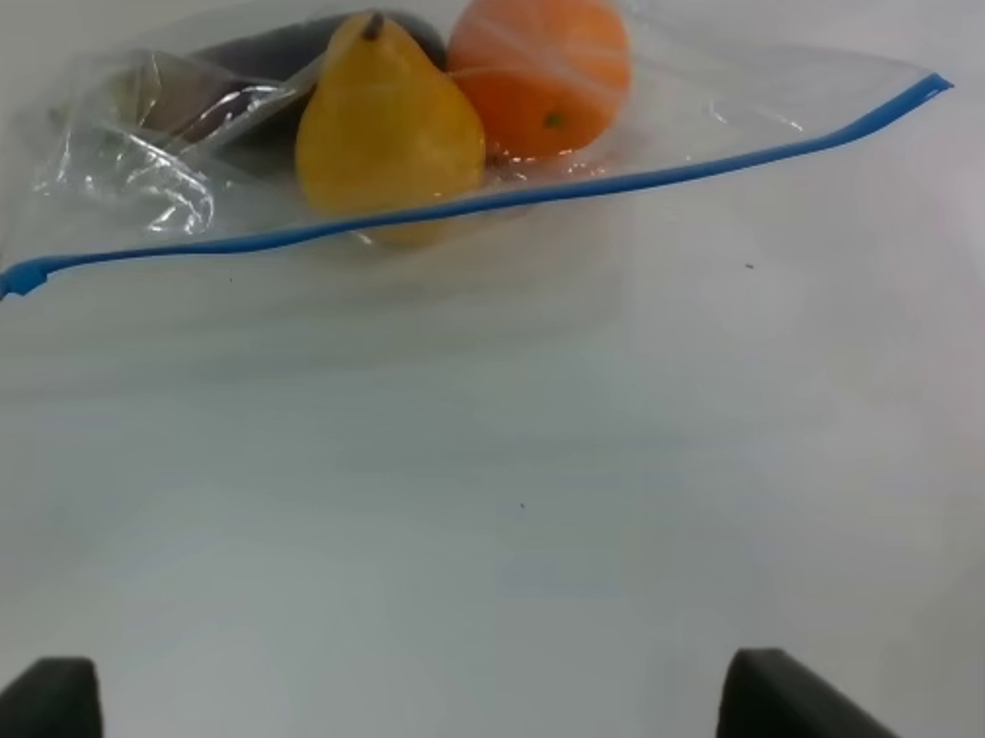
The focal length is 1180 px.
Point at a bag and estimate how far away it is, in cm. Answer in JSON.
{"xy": [391, 137], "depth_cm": 44.4}
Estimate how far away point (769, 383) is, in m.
0.47
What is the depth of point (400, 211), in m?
0.46
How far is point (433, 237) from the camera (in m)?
0.49
